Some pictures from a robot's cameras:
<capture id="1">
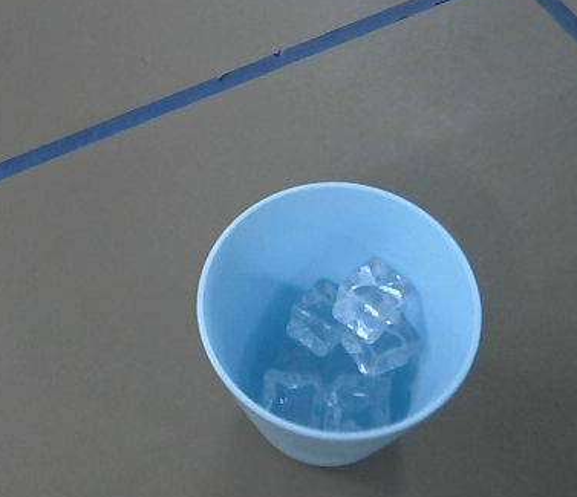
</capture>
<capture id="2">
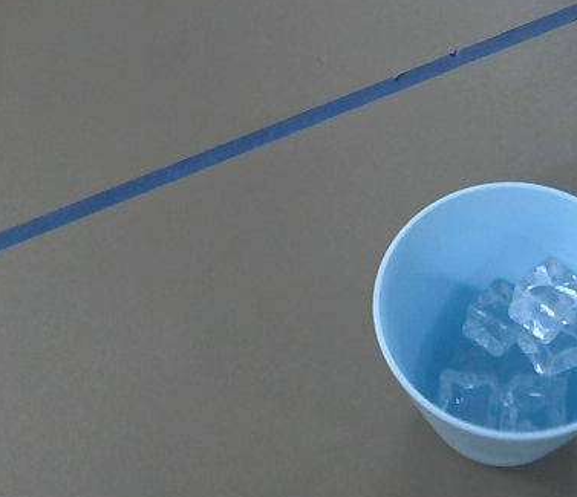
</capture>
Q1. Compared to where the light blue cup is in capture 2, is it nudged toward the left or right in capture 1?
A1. left

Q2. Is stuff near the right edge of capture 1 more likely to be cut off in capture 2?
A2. yes

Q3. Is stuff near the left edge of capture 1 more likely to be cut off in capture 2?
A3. no

